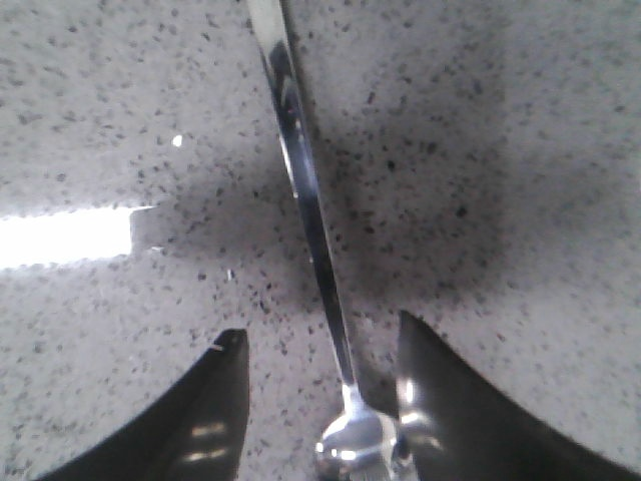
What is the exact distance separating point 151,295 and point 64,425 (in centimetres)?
5.4

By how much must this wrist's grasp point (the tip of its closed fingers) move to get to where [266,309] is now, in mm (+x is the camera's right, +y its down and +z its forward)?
(-19, -6, 40)

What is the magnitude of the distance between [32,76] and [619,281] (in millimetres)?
189

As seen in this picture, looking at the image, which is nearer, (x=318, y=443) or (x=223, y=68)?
(x=223, y=68)

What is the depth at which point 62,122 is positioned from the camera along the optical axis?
137 millimetres

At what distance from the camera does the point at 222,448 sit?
88 millimetres

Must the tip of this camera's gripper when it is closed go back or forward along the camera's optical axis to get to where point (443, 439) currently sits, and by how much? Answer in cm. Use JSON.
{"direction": "back", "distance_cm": 3.3}

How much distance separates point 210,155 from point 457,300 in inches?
3.58

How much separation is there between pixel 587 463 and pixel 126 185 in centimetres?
12.7

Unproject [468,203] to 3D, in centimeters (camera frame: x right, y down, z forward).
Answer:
(4.7, -0.8, 15.4)

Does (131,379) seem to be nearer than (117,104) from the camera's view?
No

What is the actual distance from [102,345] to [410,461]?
0.113 meters

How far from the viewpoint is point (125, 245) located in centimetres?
14.7

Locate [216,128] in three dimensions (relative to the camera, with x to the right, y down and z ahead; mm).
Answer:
(-29, -29, 141)

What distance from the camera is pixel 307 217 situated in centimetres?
15.0

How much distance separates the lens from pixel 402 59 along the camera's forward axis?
14.1 cm

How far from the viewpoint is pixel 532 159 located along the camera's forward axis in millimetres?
152

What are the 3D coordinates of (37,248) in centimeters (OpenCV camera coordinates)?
(-8.1, 0.6, 14.5)

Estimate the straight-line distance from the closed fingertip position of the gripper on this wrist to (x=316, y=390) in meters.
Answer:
0.055

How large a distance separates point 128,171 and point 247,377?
0.228 feet

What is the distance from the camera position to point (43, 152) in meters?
0.138

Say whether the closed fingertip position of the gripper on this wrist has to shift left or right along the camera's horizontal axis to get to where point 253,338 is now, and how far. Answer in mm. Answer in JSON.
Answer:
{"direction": "left", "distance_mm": 23}

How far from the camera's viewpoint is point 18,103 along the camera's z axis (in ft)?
0.441

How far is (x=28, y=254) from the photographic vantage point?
14.5cm
